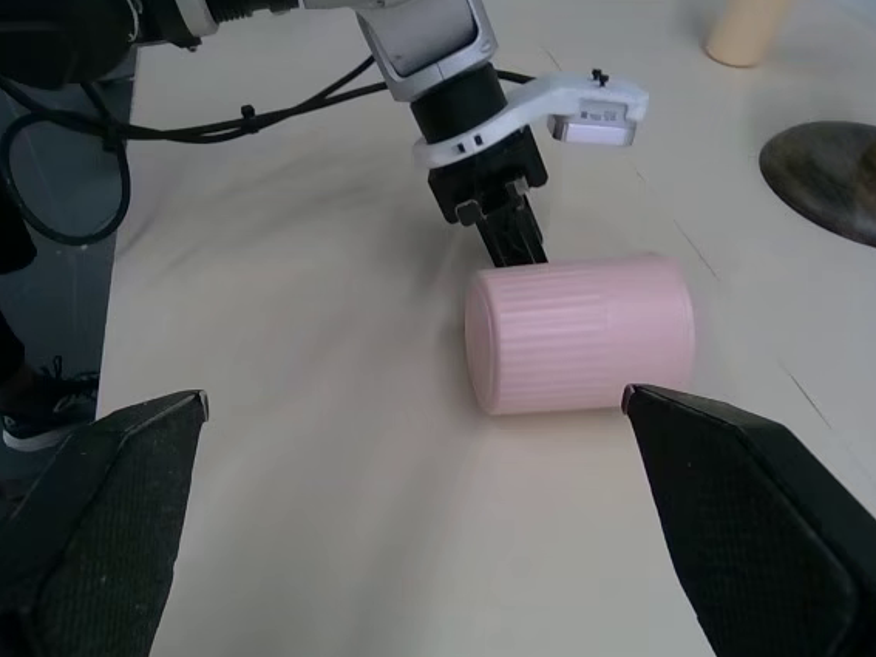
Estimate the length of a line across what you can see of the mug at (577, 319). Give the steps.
Real size ≈ 6.9 cm
Edge pixels: (573, 263), (585, 408)
Apparent size = √((585 - 573)² + (408 - 263)²) = 145 px
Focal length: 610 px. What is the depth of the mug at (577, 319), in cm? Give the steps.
Depth = focal length · real size / apparent size = 610 · 6.9 / 145 = 29.0 cm
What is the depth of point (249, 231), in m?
0.408
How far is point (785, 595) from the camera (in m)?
0.064
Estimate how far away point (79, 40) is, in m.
0.251
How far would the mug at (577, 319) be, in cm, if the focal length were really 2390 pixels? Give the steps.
Depth = focal length · real size / apparent size = 2390 · 6.9 / 145 = 113.7 cm
